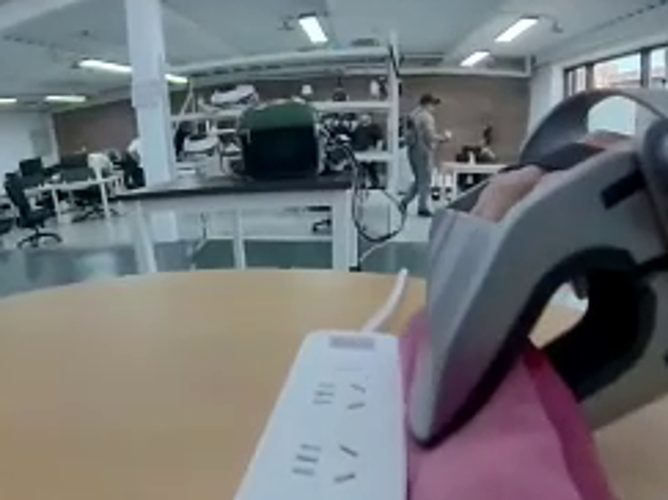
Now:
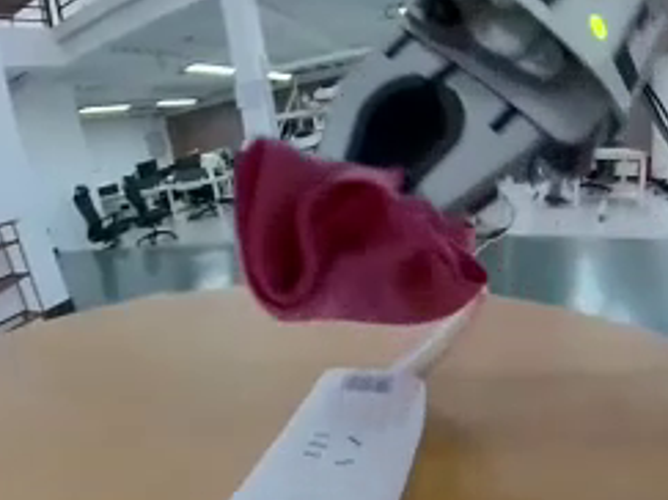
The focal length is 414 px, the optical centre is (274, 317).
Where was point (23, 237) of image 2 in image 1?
out of view
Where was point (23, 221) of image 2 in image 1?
out of view
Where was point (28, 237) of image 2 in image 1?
out of view
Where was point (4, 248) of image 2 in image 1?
out of view
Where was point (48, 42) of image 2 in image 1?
out of view
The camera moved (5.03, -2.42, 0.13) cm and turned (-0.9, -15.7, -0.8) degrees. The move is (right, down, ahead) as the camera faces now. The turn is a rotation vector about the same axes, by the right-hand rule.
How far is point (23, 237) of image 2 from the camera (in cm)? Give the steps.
Same point in image 1: out of view, so can't triangulate
Depth ~ 267.9 cm
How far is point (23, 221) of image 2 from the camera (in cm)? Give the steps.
Same point in image 1: out of view, so can't triangulate
Depth ~ 267.7 cm
